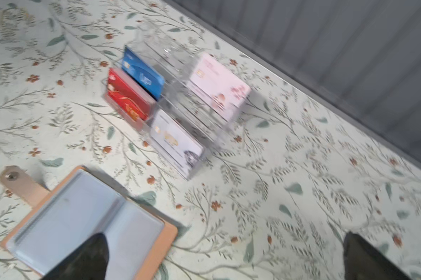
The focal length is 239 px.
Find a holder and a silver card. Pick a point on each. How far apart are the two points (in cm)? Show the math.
Holder: pixel (76, 220), depth ≈ 26.9 cm
Silver card: pixel (174, 140), depth ≈ 34.0 cm
Gap across the image ≈ 12.2 cm
Depth gap = 34.0 - 26.9 = 7.1 cm
Total distance = √(gap across the image² + depth gap²) = √(12.2² + 7.1²) = 14.1 cm
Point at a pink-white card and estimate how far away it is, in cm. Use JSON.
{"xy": [219, 86], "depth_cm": 33.7}
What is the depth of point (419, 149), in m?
0.496
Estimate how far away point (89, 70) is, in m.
0.417
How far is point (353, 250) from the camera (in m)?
0.090
